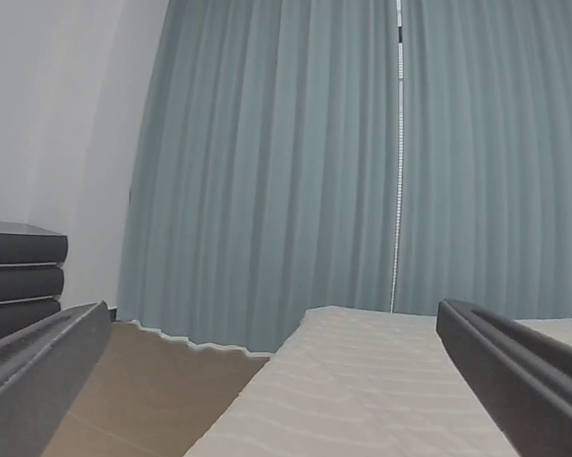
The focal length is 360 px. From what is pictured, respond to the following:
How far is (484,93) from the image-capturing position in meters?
1.74

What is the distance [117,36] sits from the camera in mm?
1817

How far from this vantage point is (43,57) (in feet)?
5.60

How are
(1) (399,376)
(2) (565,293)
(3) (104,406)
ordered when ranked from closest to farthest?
(1) (399,376) < (3) (104,406) < (2) (565,293)

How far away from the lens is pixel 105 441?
1072 mm

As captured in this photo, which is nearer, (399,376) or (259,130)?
(399,376)

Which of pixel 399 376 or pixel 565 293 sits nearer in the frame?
pixel 399 376

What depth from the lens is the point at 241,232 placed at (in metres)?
2.06

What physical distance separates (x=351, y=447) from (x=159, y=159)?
6.677 feet

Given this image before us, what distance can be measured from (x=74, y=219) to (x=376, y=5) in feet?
7.21

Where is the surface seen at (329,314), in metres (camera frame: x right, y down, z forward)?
(0.181, 0.366, 1.542)

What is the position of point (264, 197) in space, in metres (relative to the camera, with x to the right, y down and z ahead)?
(-0.119, -0.171, 2.034)

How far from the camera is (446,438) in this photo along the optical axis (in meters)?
0.59

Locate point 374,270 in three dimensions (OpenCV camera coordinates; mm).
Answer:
(461, 227, 1894)

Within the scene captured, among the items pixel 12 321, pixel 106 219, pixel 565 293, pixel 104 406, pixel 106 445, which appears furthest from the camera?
pixel 106 219

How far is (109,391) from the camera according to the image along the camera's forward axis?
1396mm

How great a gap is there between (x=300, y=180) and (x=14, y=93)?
5.639 feet

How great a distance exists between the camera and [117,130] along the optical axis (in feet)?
6.58

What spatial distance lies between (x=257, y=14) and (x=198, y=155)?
1030mm

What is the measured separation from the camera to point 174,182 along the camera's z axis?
2.17m

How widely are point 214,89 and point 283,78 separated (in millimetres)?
461

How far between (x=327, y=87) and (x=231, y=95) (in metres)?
0.61
